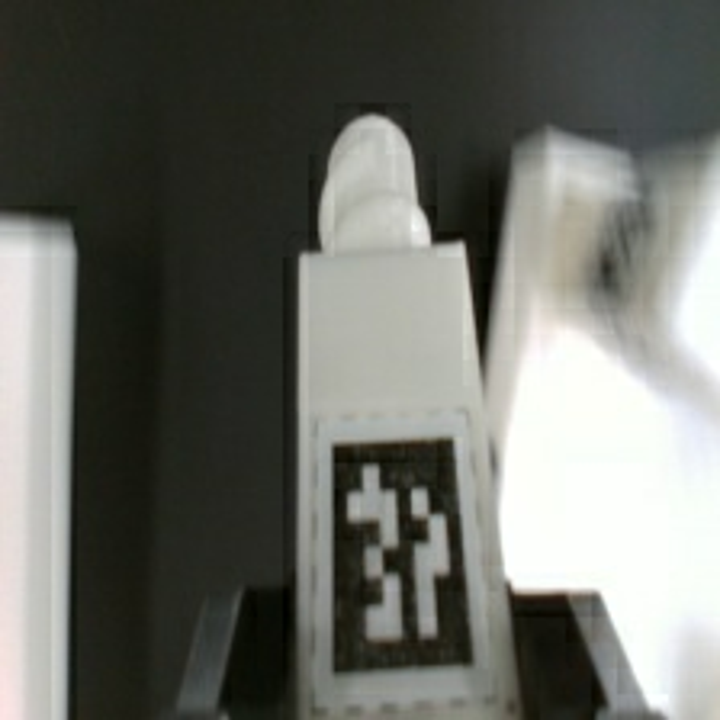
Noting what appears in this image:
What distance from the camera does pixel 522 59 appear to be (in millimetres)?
211

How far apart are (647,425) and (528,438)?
0.056 meters

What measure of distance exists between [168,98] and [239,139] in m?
0.028

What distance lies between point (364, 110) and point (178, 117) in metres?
0.073

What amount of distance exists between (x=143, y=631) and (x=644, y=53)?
0.822 ft

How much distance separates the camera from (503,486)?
8.48 inches

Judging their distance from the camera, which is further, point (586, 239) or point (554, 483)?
point (554, 483)

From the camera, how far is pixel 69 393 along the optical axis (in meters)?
0.202

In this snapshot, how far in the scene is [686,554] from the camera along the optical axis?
0.755ft

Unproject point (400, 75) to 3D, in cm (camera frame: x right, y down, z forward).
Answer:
(1.4, -6.4, 20.6)

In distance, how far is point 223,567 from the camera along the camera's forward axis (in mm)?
212

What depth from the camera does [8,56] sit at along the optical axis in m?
0.191

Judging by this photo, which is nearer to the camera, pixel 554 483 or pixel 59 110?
pixel 59 110

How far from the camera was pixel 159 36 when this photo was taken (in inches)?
7.72

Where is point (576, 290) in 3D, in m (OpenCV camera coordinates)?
(0.082, -0.014, 0.198)

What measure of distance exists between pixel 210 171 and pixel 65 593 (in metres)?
0.113

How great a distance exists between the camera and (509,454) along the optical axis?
213 millimetres

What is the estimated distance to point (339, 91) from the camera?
0.671 ft

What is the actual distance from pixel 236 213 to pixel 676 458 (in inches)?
7.89

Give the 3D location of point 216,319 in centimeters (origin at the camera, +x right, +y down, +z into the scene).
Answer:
(-6.0, -0.8, 20.5)
